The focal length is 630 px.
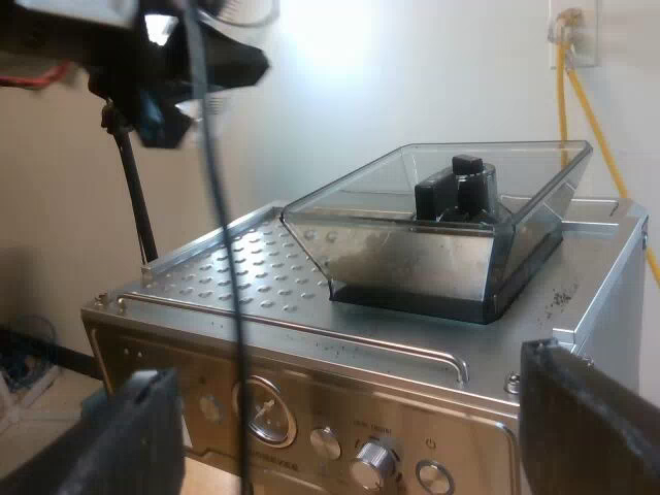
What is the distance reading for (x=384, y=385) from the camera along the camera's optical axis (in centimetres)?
28.9

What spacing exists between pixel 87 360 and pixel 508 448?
2.120m

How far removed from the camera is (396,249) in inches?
12.62

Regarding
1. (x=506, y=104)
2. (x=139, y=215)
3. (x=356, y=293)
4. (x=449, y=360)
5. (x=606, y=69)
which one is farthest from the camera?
(x=139, y=215)

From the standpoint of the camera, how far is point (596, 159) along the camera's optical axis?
3.412ft

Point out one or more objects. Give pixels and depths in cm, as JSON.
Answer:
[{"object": "espresso machine", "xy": [206, 278], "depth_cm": 42.8}]

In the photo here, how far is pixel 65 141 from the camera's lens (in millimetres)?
1779

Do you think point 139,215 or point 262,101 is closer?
point 139,215

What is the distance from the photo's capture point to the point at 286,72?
131.9 centimetres

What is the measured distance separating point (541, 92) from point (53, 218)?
1.521 metres

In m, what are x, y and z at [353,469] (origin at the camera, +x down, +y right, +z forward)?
(0.102, 0.007, 0.307)

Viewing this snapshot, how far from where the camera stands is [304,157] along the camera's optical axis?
136.2cm

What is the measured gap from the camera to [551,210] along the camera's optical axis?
351mm

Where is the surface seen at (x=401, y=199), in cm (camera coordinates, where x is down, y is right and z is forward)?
(-3.8, 4.0, 40.6)

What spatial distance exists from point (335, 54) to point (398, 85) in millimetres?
147

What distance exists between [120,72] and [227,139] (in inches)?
46.46

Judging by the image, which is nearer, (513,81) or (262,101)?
(513,81)

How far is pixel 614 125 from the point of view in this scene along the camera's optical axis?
3.294ft
